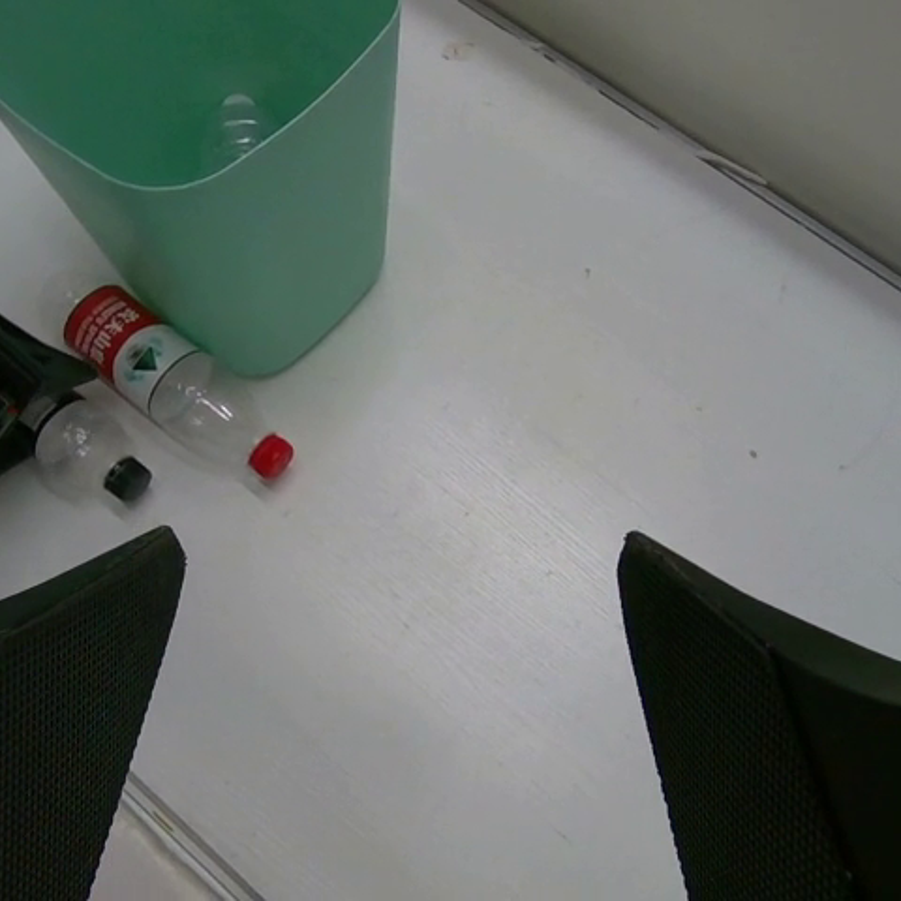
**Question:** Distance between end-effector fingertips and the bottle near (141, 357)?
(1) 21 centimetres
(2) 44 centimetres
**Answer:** (2)

